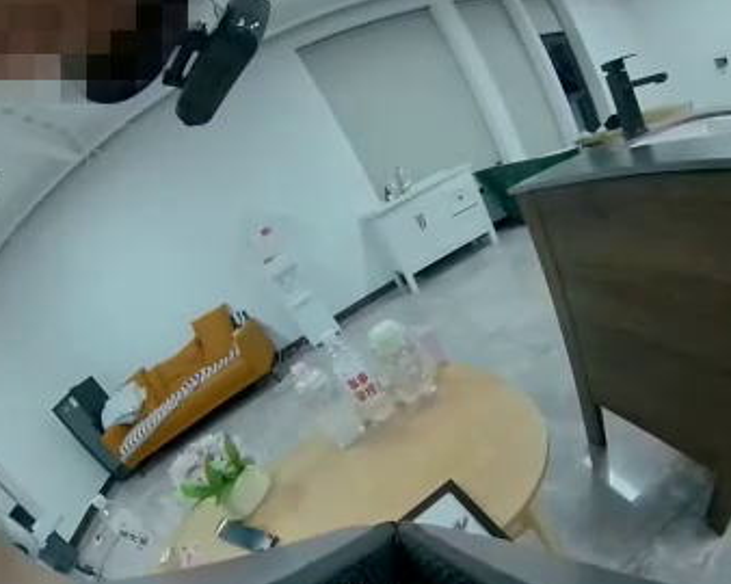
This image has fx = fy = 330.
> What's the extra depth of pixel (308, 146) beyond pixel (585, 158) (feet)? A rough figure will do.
approx. 8 ft
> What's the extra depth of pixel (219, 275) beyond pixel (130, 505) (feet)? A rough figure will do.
approx. 3 ft
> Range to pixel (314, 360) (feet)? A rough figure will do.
approx. 9 ft
